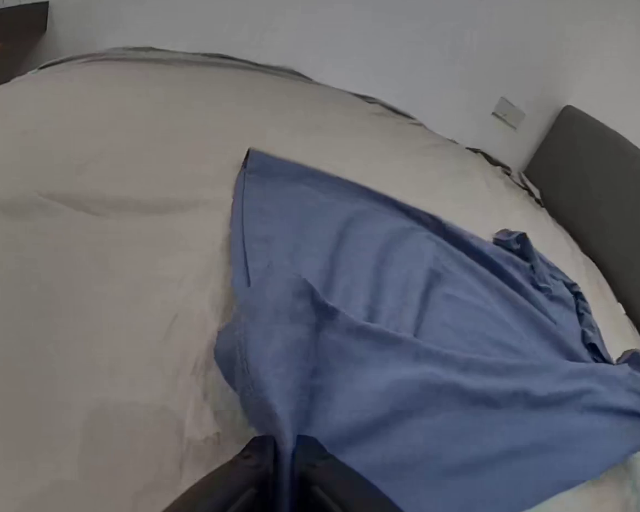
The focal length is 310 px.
Need depth of the point at column 134, row 483 from the camera. In inches, please. Number only. Answer: 4.0
Give me the range from the camera to the point at column 100, row 410. In inches, please. Number only. Answer: 4.8
What is the depth value of the point at column 215, row 331? In inches, please. Number only. Answer: 7.3
If I'm looking through this camera, how far away is the point at column 181, row 269? In inches, please. Number only. Answer: 8.3
The point at column 520, row 116 — depth? In inches, please. Number only. Answer: 48.4
